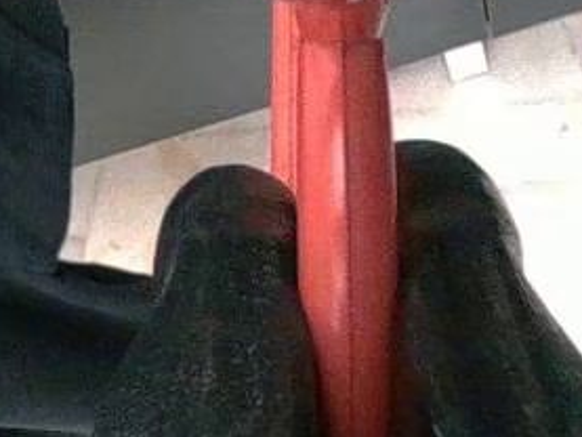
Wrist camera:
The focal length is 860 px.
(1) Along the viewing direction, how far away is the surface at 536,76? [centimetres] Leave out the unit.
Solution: 86.0
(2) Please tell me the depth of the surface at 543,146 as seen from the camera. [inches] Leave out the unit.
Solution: 33.3
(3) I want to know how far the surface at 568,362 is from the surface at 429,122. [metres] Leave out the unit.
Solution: 0.833
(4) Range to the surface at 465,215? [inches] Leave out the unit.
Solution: 3.0
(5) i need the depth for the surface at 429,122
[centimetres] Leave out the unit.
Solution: 88.2
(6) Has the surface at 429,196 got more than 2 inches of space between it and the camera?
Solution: yes
